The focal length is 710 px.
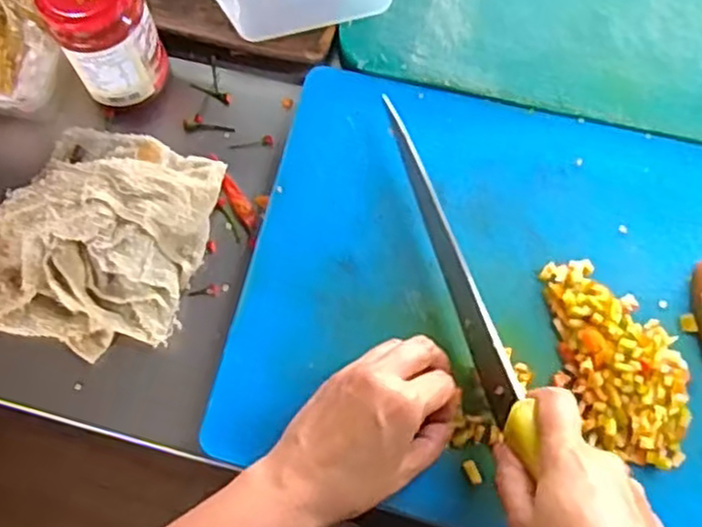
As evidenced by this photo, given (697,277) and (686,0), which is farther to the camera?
(686,0)

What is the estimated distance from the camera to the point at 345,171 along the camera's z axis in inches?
20.67

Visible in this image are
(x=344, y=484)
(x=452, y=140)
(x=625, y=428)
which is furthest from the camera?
(x=452, y=140)

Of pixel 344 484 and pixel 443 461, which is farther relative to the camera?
pixel 443 461

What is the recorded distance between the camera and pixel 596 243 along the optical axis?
0.522 m

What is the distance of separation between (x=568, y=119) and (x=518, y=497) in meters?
0.281

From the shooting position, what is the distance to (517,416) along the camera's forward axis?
1.396 feet

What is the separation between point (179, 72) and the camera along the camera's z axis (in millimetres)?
566

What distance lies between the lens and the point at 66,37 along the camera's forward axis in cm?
46.1

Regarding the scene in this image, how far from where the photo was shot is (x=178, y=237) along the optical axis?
0.502 meters

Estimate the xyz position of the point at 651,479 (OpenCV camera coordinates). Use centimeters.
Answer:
(18.5, 13.4, 47.5)

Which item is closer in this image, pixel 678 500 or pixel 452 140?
pixel 678 500

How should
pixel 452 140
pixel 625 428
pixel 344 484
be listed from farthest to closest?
1. pixel 452 140
2. pixel 625 428
3. pixel 344 484

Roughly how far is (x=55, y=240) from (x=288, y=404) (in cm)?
20.0

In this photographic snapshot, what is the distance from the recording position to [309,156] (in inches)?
20.74

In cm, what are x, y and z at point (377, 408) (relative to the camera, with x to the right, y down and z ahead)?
(1.2, 7.8, 39.9)

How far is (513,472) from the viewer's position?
1.370ft

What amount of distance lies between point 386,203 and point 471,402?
5.86 inches

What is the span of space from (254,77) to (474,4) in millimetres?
184

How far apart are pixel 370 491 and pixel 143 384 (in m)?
0.189

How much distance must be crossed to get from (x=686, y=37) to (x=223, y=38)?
13.99 inches

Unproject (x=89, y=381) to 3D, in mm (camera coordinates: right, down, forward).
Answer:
(-189, 83, 498)

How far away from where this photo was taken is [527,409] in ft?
1.392
